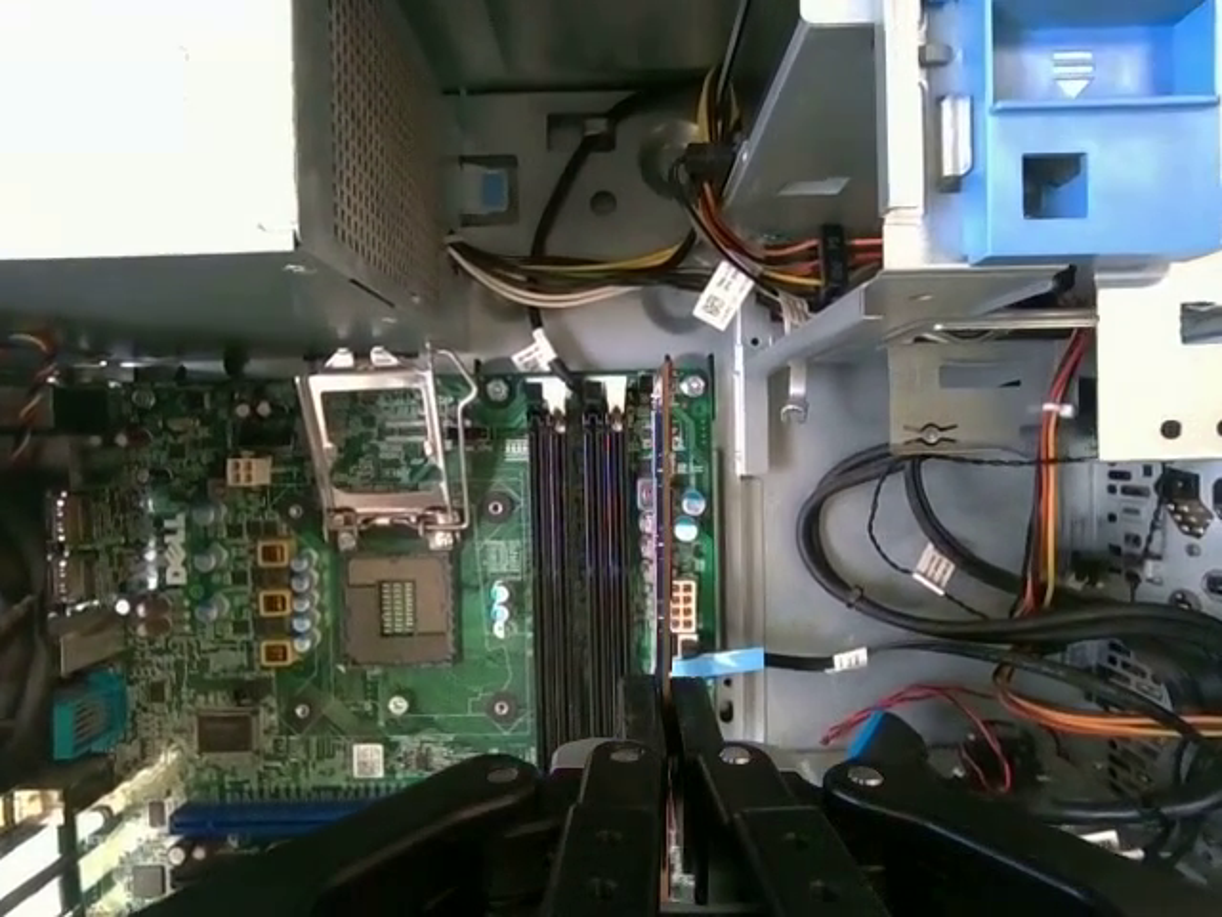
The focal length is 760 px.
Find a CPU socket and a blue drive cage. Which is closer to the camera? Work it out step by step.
CPU socket: at (390, 593), depth ≈ 28.1 cm
Blue drive cage: at (1070, 117), depth ≈ 12.2 cm
Depths: 12.2 < 28.1
Answer: blue drive cage
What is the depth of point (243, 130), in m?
0.14
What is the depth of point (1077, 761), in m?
0.29
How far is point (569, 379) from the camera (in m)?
0.27
